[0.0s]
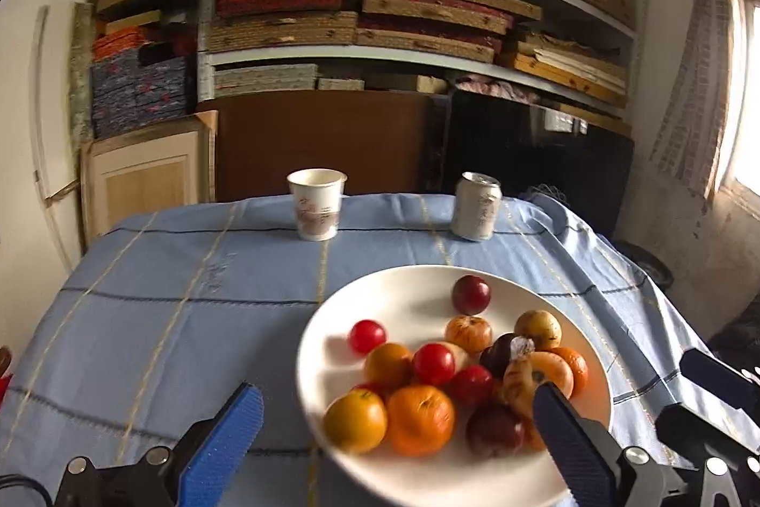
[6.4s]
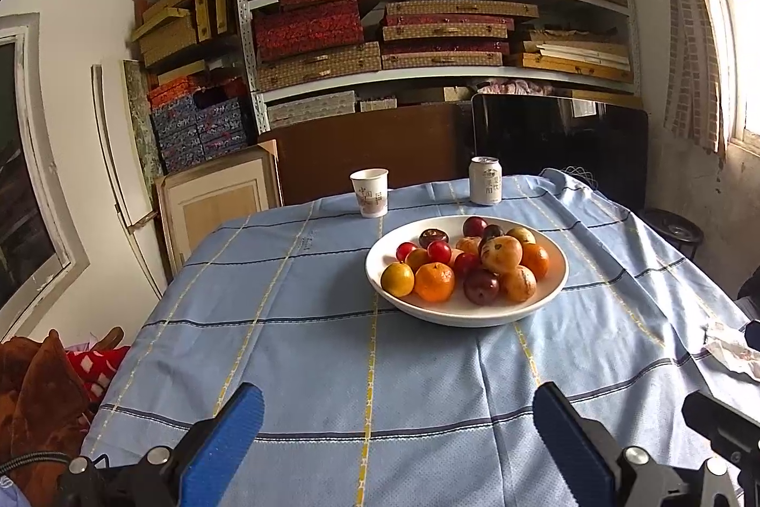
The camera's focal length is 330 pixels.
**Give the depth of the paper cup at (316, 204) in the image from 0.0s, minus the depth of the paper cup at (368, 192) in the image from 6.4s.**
-20.2 cm

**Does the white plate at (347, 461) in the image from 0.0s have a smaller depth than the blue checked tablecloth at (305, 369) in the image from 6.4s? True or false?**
True

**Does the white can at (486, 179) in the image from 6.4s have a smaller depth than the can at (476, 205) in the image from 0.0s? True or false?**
False

